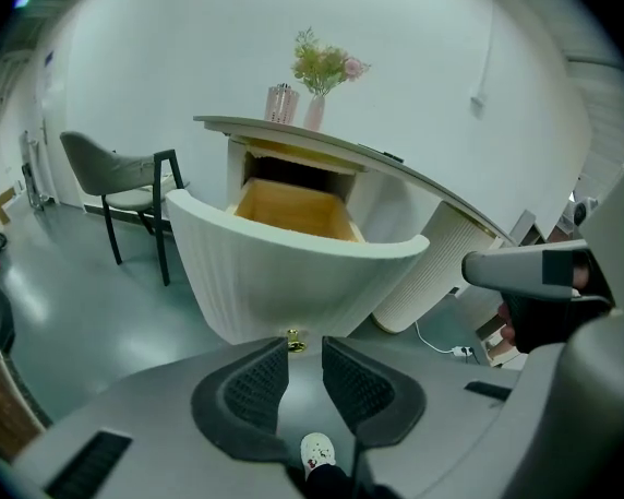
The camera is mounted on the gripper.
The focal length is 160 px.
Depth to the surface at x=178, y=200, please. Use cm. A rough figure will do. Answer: 10
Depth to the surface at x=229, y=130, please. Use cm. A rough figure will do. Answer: 22
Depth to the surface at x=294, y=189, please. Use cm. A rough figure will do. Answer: 40
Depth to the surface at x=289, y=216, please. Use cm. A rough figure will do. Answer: 44
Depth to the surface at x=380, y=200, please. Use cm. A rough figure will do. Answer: 89
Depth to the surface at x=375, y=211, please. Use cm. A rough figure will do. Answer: 93
